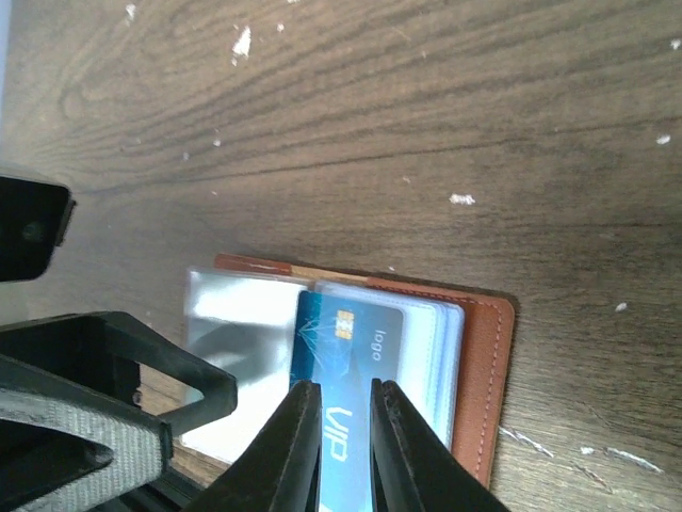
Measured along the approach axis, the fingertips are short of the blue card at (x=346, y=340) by 0.07 meters.
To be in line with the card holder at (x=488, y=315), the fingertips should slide 0.05 meters to the right.
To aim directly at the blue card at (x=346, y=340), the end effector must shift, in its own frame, down.
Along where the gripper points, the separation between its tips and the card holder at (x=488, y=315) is 0.05 meters.
